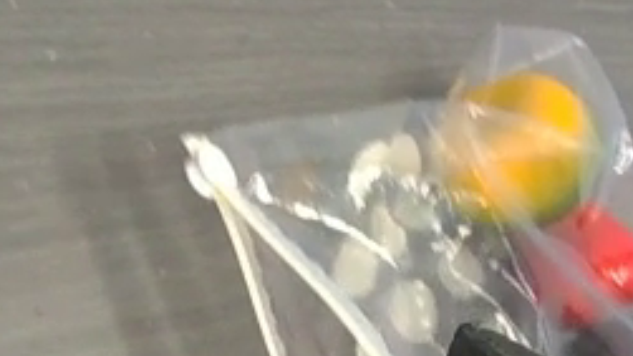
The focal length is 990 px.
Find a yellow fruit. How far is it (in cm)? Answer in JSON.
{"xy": [513, 145], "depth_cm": 42.3}
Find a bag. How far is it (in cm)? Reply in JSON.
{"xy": [498, 208], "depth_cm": 44.0}
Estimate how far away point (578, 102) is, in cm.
44.3
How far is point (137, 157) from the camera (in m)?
0.40
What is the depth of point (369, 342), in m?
0.33
